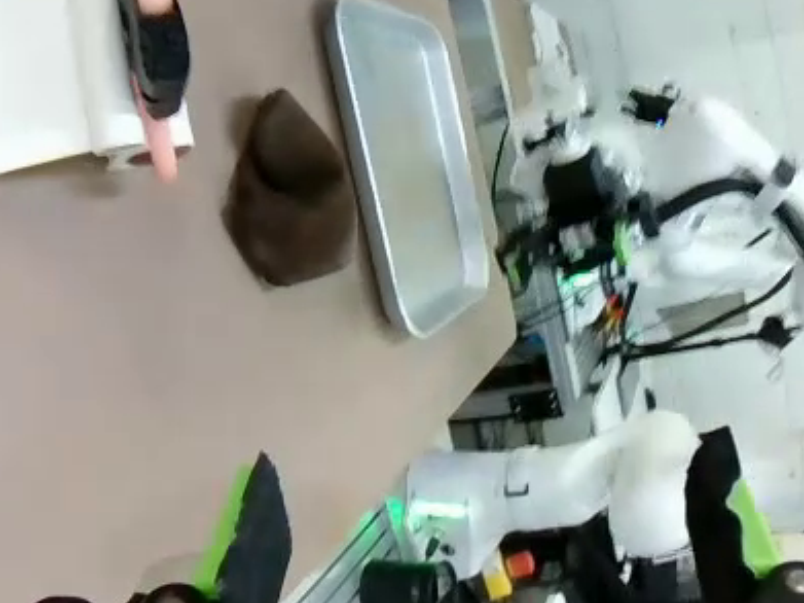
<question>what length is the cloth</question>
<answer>5.7 in</answer>
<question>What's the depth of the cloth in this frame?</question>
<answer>22.1 in</answer>
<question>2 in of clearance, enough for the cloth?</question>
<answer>No</answer>
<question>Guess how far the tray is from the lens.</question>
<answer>33.8 in</answer>
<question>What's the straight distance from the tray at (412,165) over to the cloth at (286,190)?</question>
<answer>12.3 in</answer>
